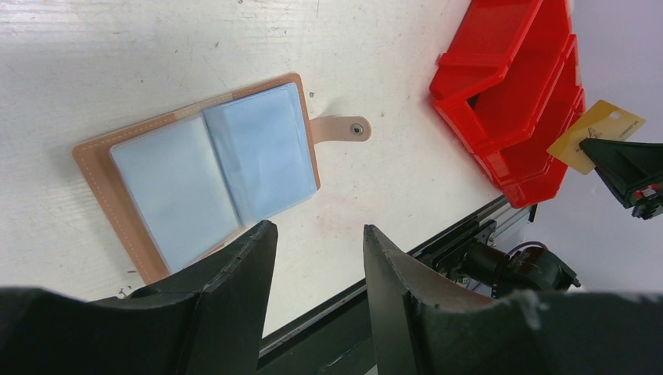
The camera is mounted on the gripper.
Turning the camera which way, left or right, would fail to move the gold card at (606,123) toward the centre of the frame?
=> left
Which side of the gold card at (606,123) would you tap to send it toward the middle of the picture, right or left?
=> right
